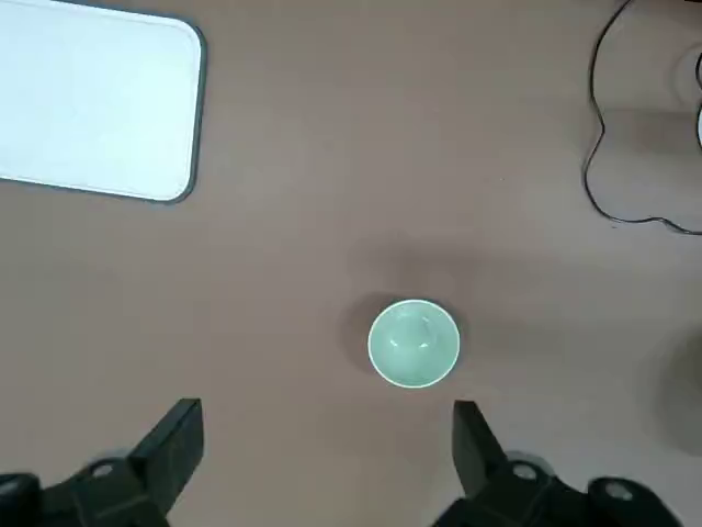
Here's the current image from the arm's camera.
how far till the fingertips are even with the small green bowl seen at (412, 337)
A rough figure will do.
43 centimeters.
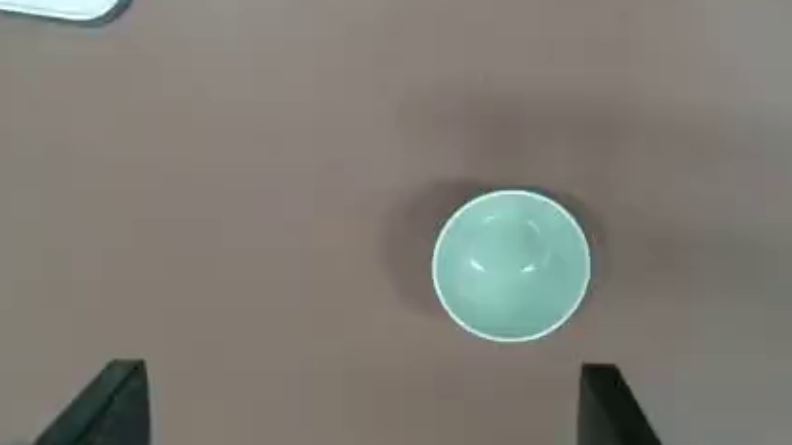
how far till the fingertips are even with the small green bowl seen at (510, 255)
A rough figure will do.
43 centimeters.
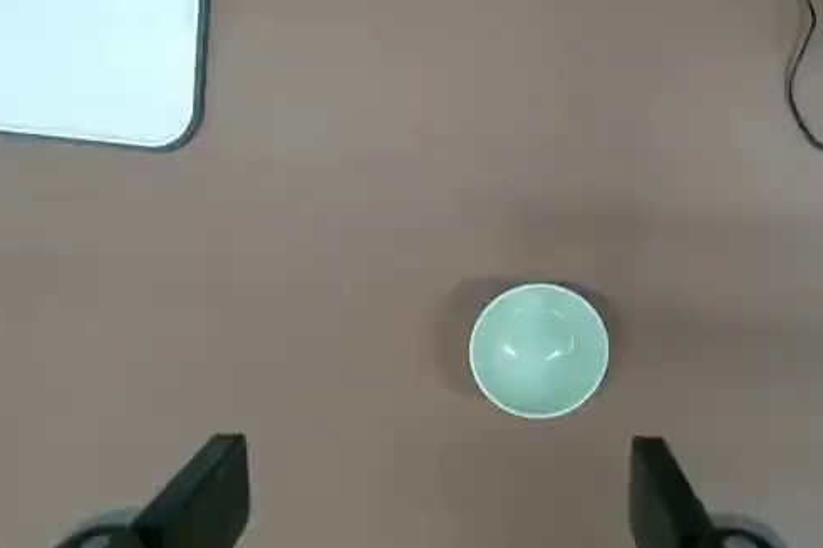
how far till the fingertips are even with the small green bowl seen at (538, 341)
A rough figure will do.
43 centimeters.
